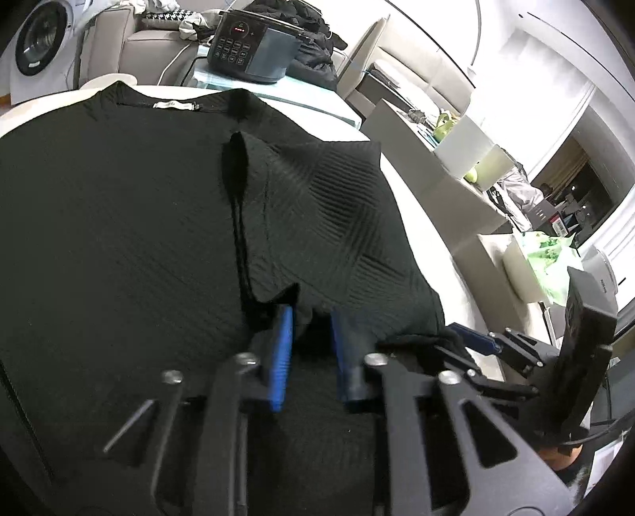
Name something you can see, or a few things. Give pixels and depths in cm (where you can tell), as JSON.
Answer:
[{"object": "white table", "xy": [429, 222]}, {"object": "black jacket", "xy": [314, 52], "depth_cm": 90.1}, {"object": "black cooker", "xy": [254, 44], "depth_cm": 53.4}]

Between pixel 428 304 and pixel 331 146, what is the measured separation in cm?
18.0

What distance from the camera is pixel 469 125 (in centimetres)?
42.1

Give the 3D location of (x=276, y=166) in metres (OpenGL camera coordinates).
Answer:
(-0.033, 0.076, -0.215)

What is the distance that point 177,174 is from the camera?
176 millimetres

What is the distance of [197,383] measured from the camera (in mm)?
65

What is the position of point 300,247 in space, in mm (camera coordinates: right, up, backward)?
(-9, 2, -188)

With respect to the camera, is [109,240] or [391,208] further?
[391,208]

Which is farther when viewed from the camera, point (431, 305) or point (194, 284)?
point (431, 305)

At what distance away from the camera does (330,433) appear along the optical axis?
0.118 meters

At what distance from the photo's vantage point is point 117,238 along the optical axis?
0.124m

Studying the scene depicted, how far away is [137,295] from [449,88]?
12.578 feet

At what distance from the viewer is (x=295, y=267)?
176 millimetres

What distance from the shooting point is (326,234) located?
0.674 ft

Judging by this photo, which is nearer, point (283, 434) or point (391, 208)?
point (283, 434)

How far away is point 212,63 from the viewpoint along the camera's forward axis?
0.580 meters

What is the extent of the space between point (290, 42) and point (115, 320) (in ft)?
2.841

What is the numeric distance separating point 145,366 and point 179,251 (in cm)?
7.8
